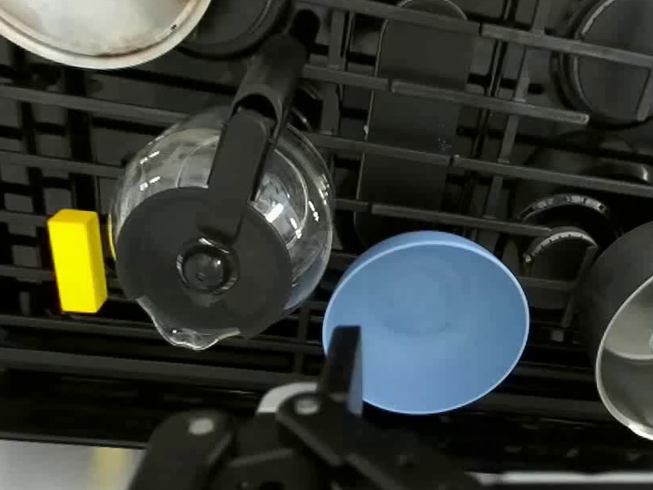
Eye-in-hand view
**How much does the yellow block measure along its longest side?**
8.4 centimetres

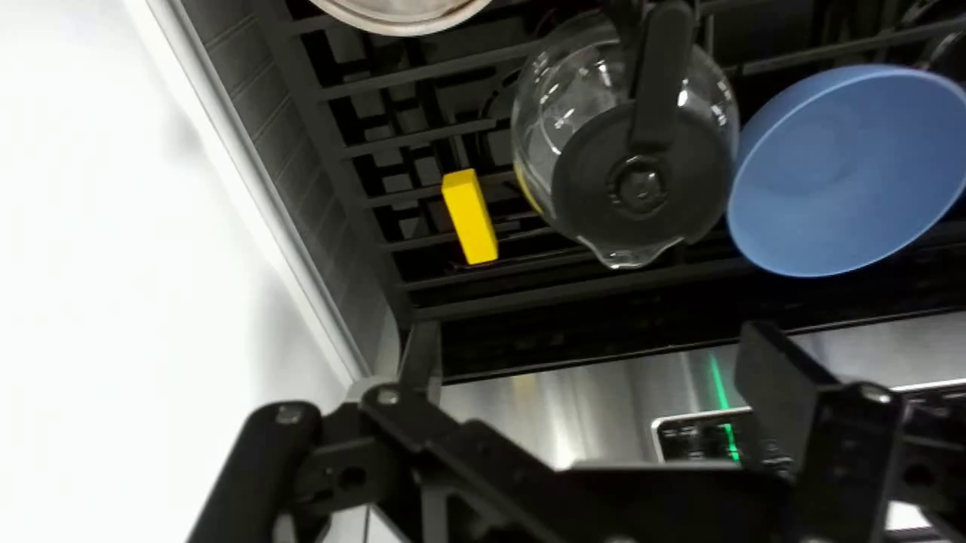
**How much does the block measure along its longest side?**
8.6 centimetres

